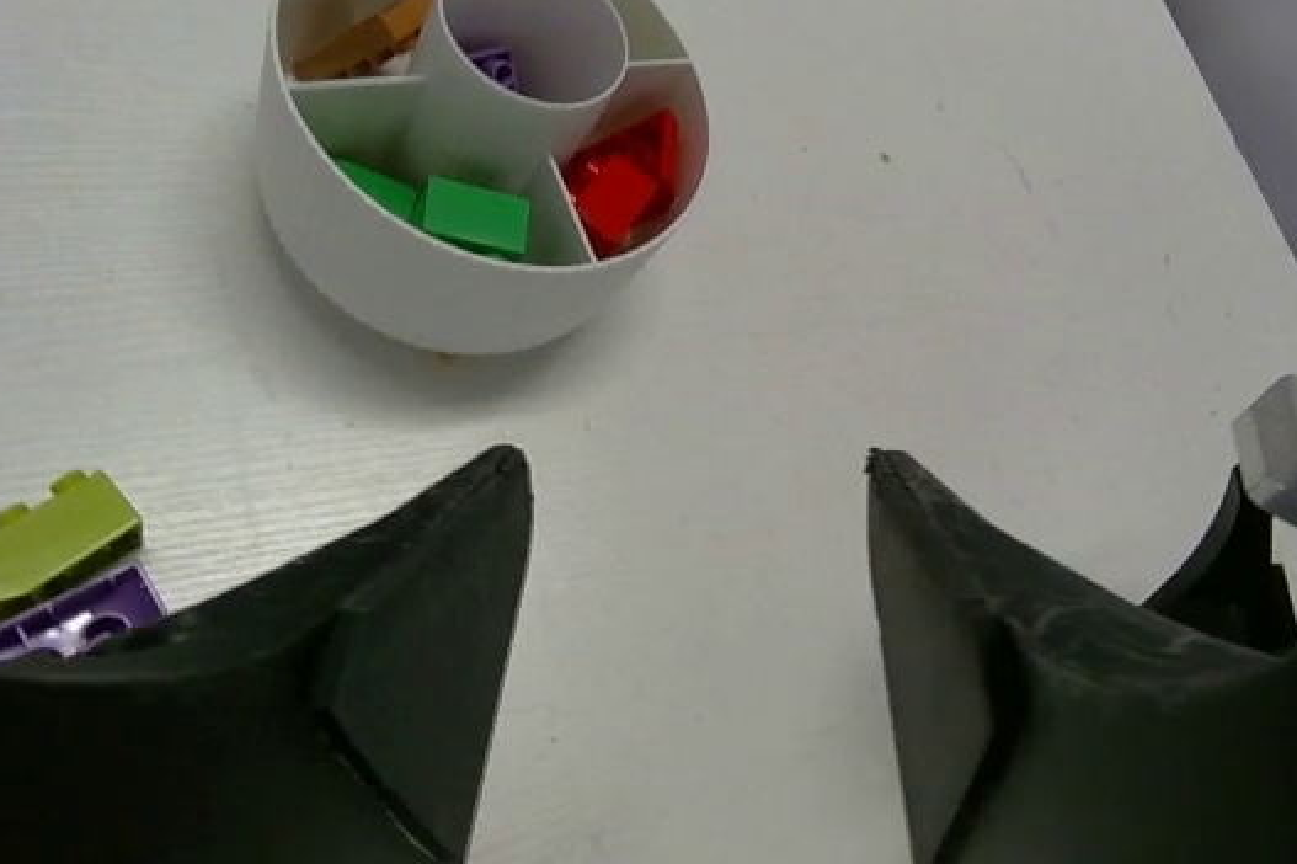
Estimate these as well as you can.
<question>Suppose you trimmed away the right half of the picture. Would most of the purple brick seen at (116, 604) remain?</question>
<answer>yes</answer>
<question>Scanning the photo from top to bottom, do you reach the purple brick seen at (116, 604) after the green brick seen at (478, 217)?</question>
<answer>yes</answer>
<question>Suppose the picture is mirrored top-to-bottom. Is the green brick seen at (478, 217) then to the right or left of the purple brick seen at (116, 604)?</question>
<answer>right</answer>
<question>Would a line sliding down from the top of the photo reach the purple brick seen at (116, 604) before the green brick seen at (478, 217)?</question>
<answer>no</answer>
